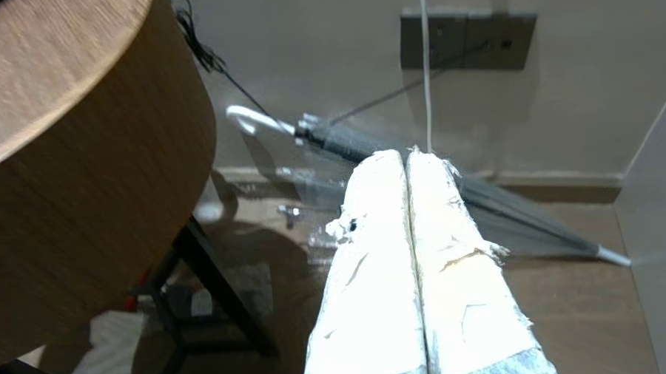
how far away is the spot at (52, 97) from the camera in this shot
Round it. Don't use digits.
thirty centimetres
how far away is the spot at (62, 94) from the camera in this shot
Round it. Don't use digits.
thirty centimetres
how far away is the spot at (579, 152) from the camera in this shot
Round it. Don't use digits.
seventy-nine centimetres
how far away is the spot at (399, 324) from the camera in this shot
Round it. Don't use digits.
seven centimetres
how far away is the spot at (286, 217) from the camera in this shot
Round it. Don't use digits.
ninety-four centimetres
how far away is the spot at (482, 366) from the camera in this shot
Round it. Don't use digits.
seven centimetres
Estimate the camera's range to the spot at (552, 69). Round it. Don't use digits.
sixty-five centimetres
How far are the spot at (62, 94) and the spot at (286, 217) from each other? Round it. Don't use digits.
sixty-five centimetres
